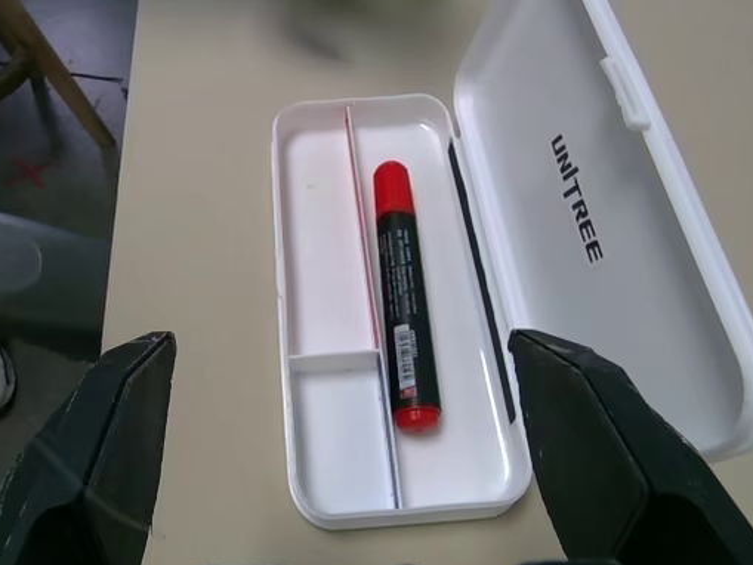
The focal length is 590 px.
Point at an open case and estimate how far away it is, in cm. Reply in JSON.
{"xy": [485, 283], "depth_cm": 24.5}
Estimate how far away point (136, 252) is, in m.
0.268
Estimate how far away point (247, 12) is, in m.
0.340
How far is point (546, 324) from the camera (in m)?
0.214
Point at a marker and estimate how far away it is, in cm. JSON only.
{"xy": [404, 312], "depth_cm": 23.1}
